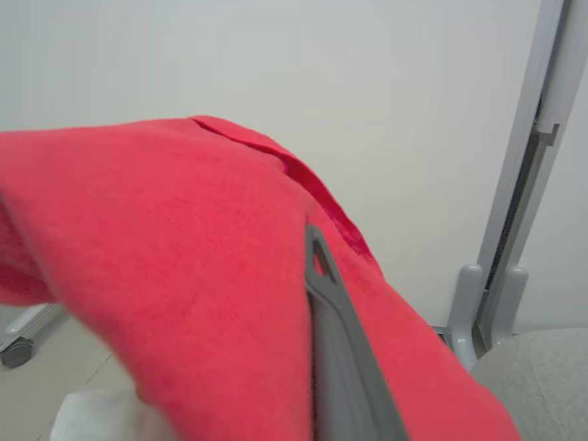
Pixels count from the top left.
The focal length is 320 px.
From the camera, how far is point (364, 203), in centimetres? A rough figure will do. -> Somewhere near 58 cm.
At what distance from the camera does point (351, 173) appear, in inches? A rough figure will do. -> Depth: 22 in.
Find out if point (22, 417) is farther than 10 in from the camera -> Yes
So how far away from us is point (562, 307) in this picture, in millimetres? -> I'd say 612 mm.
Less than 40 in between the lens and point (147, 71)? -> Yes
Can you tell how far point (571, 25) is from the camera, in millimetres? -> The camera is 417 mm from point (571, 25).
